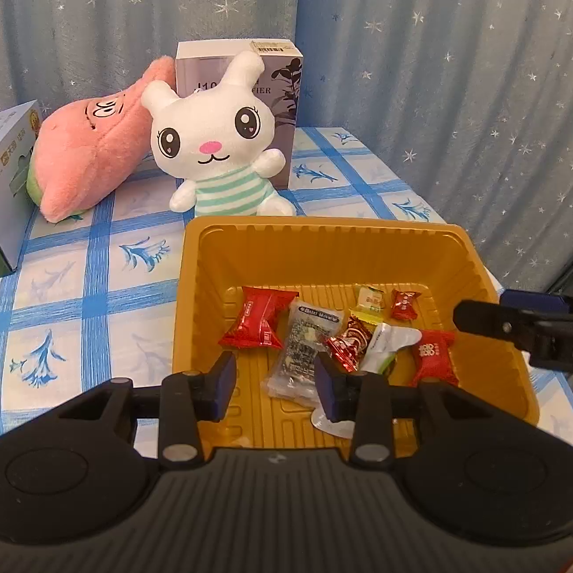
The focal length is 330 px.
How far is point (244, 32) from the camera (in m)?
0.395
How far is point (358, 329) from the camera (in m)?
0.277
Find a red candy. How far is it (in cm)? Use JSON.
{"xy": [430, 353], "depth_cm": 25.7}
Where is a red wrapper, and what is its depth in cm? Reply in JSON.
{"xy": [254, 327], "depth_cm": 25.4}
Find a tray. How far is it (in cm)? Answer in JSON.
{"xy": [320, 257], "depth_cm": 29.9}
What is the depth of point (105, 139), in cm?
31.2
